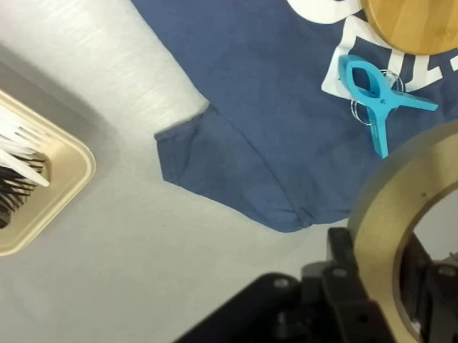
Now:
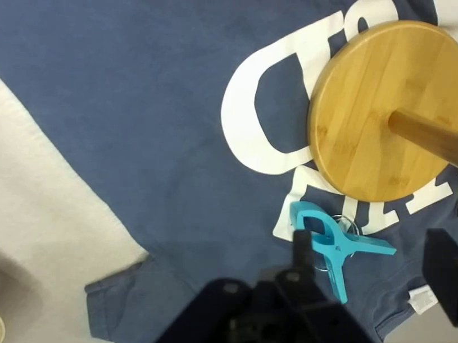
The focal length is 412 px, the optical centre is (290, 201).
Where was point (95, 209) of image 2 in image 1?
[160, 58]
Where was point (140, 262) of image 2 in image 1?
[202, 112]
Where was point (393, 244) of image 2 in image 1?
[435, 101]
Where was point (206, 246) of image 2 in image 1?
[260, 98]
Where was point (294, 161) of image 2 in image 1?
[345, 11]
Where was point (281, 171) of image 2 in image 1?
[332, 21]
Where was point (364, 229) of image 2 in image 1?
[408, 86]
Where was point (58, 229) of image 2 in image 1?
[129, 78]
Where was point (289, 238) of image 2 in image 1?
[336, 93]
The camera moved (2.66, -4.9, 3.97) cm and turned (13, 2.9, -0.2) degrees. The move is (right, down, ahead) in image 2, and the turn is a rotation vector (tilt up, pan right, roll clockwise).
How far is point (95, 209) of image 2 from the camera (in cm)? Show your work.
Same point in image 1: (160, 58)
Lens distortion: small
With the camera's turn undone = (160, 58) rotated by (-13, -2.9, 0.2) degrees = (144, 155)
Disparity in y = 155 - 209 = -54 px
Pixels from centre = 155 - 201 = -46 px
Depth = (focal length × move down - pixels from centre × move ahead) / disparity = (412 × (-4.9) - (-46) × 3.97) / (-54) = (-2018.8 - (-182.62)) / (-54) = -1836.18 / (-54) = 34.0 cm
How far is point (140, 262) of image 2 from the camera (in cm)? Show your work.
Same point in image 1: (202, 112)
Lens distortion: small
With the camera's turn undone = (202, 112) rotated by (-13, -2.9, 0.2) degrees = (182, 206)
Disparity in y = 206 - 262 = -56 px
Pixels from centre = 206 - 201 = 5 px
Depth = (focal length × move down - pixels from centre × move ahead) / disparity = (412 × (-4.9) - 5 × 3.97) / (-56) = (-2018.8 - 19.85) / (-56) = -2038.65 / (-56) = 36.4 cm
